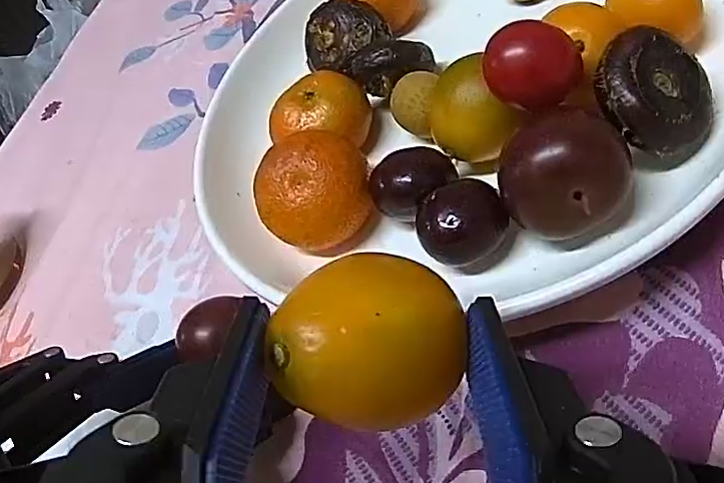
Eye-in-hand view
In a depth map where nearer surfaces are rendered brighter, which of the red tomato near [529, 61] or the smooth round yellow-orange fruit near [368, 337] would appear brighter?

The smooth round yellow-orange fruit.

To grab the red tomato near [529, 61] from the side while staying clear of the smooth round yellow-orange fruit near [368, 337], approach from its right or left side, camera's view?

Right.

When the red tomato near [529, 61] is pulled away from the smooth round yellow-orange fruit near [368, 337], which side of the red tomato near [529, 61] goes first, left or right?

Right.

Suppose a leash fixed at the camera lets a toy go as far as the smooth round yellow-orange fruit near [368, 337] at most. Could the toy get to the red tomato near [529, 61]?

No.

